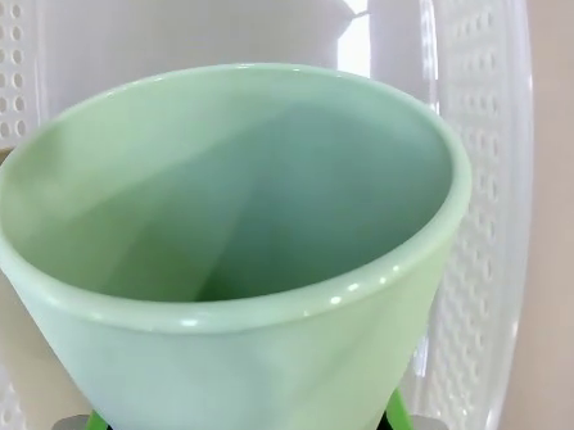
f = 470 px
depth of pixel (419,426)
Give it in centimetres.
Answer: Its depth is about 11 centimetres.
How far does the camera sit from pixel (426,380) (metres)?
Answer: Depth: 0.22 metres.
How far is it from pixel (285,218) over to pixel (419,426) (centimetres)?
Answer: They're about 7 centimetres apart.
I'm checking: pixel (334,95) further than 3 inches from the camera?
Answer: Yes
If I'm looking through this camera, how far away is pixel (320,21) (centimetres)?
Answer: Approximately 24 centimetres.
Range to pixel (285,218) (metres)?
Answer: I'd estimate 0.13 metres.
